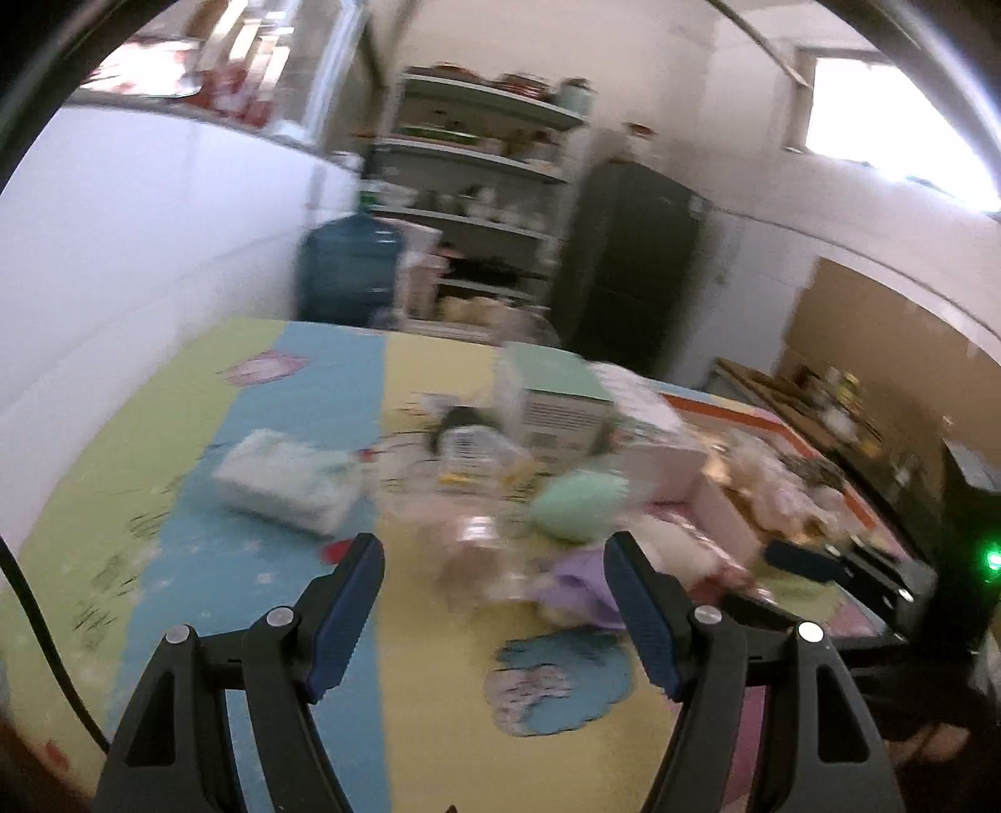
From the viewpoint of this photo, the green ball is twenty centimetres away.
Depth comparison of the striped tablecloth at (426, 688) and the purple cap: the farther is the purple cap.
The physical width of the green ball comes out to five centimetres.
The distance from the camera to the tissue pack comes out to seventeen centimetres.
